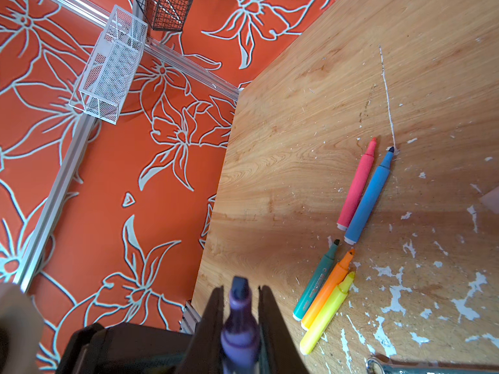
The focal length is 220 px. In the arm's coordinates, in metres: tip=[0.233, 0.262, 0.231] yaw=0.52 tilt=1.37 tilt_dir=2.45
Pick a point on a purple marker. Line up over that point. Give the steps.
Purple marker: at (241, 331)
Going straight down, the gripper lands at: (239, 297)
Offset right in the image ≈ 0.020 m
Offset up in the image ≈ -0.013 m
Image right, in the arm's axes = (cos(yaw), sin(yaw)) = (cos(0.52), sin(0.52)) = (0.868, 0.497)
Image up, in the arm's axes = (-sin(yaw), cos(yaw)) = (-0.497, 0.868)
Move = offset right × image right + offset up × image up = 0.020 × (0.868, 0.497) + (-0.013) × (-0.497, 0.868) = (0.024, -0.001) m
New position = tip + move = (0.233, 0.262) + (0.024, -0.001) = (0.257, 0.261) m
Distance to move = √(0.024² + (-0.001)²) = 0.024 m
Already lined up (within 0.02 m)? 0.024 ≥ 0.02, so no
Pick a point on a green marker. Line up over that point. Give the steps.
Green marker: at (327, 261)
Going straight down, the gripper lands at: (239, 297)
Offset right in the image ≈ -0.107 m (measured parallel to the ground, though from here the point appears right of the landing spot)
Offset up in the image ≈ 0.079 m
Image right, in the arm's axes = (cos(yaw), sin(yaw)) = (cos(0.52), sin(0.52)) = (0.868, 0.497)
Image up, in the arm's axes = (-sin(yaw), cos(yaw)) = (-0.497, 0.868)
Move = offset right × image right + offset up × image up = -0.107 × (0.868, 0.497) + 0.079 × (-0.497, 0.868) = (-0.132, 0.015) m
New position = tip + move = (0.233, 0.262) + (-0.132, 0.015) = (0.101, 0.277) m
Distance to move = √((-0.132)² + 0.015²) = 0.133 m
Already lined up (within 0.02 m)? 0.133 ≥ 0.02, so no
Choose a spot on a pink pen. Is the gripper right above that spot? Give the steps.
Pink pen: at (362, 173)
Going straight down, the gripper lands at: (239, 297)
Offset right in the image ≈ -0.020 m (measured parallel to the ground, though from here the point appears right of the landing spot)
Offset up in the image ≈ 0.161 m
Image right, in the arm's axes = (cos(yaw), sin(yaw)) = (cos(0.52), sin(0.52)) = (0.868, 0.497)
Image up, in the arm's axes = (-sin(yaw), cos(yaw)) = (-0.497, 0.868)
Move = offset right × image right + offset up × image up = -0.020 × (0.868, 0.497) + 0.161 × (-0.497, 0.868) = (-0.097, 0.130) m
New position = tip + move = (0.233, 0.262) + (-0.097, 0.130) = (0.136, 0.392) m
Distance to move = √((-0.097)² + 0.130²) = 0.162 m
Lined up (within 0.02 m)? 0.162 ≥ 0.02, so no
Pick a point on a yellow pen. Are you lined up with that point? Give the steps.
Yellow pen: at (321, 321)
Going straight down, the gripper lands at: (239, 297)
Offset right in the image ≈ -0.137 m (measured parallel to the ground, though from here the point appears right of the landing spot)
Offset up in the image ≈ 0.018 m (measured parallel to the ground, though from here the point appears below the landing spot)
Image right, in the arm's axes = (cos(yaw), sin(yaw)) = (cos(0.52), sin(0.52)) = (0.868, 0.497)
Image up, in the arm's axes = (-sin(yaw), cos(yaw)) = (-0.497, 0.868)
Move = offset right × image right + offset up × image up = -0.137 × (0.868, 0.497) + 0.018 × (-0.497, 0.868) = (-0.128, -0.052) m
New position = tip + move = (0.233, 0.262) + (-0.128, -0.052) = (0.105, 0.210) m
Distance to move = √((-0.128)² + (-0.052)²) = 0.138 m
Lined up (within 0.02 m)? 0.138 ≥ 0.02, so no
